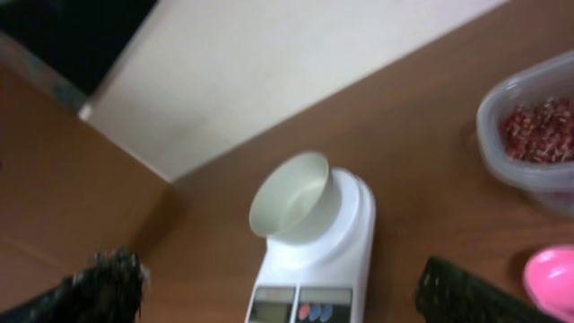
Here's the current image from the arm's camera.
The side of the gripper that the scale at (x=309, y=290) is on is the right.
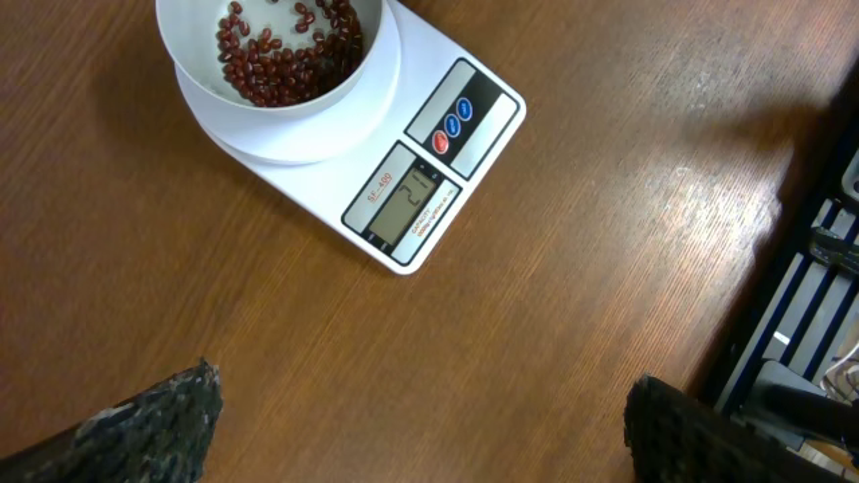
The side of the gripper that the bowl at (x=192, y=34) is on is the left.
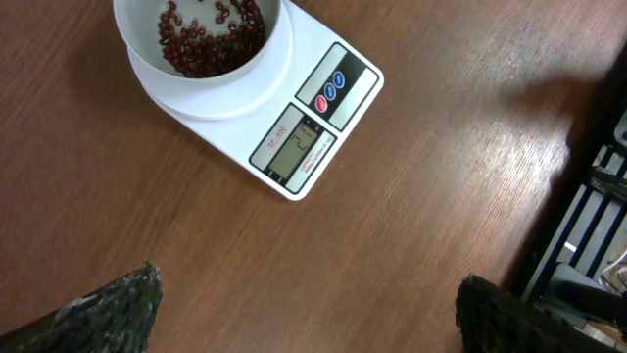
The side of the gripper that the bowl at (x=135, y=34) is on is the left.
